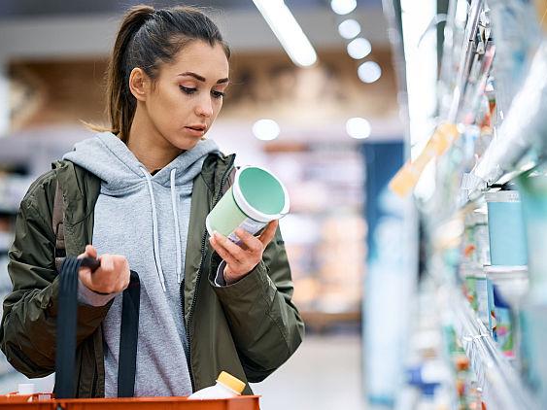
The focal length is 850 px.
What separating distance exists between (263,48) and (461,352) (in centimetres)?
708

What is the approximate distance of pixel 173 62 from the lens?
166cm

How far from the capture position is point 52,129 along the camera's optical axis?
390 inches

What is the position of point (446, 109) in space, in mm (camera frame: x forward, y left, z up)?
(3651, -738, 409)

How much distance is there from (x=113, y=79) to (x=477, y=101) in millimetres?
980

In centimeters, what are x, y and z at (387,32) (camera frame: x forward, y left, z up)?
(931, -124, 188)

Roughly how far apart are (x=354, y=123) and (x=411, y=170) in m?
8.00

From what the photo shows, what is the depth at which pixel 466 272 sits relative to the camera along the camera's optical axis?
2.47 metres

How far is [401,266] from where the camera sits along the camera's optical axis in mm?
7937

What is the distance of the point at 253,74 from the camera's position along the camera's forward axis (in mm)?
9552

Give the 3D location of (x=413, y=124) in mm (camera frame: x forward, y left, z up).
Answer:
(4795, -785, 450)

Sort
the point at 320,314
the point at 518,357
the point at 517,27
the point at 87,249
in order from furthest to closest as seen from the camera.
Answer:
the point at 320,314 → the point at 87,249 → the point at 518,357 → the point at 517,27

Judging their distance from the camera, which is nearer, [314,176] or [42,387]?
[42,387]

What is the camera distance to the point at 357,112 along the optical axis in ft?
31.3

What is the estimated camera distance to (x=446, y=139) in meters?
2.32

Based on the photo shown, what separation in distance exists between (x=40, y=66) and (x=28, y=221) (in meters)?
8.50

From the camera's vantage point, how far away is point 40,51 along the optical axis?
969cm

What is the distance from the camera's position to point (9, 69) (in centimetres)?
966

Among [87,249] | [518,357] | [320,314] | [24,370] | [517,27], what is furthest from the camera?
[320,314]

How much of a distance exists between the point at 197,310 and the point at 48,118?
28.0ft

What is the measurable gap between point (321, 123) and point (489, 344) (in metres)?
8.22

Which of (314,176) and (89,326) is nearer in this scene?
(89,326)

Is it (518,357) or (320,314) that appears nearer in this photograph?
(518,357)
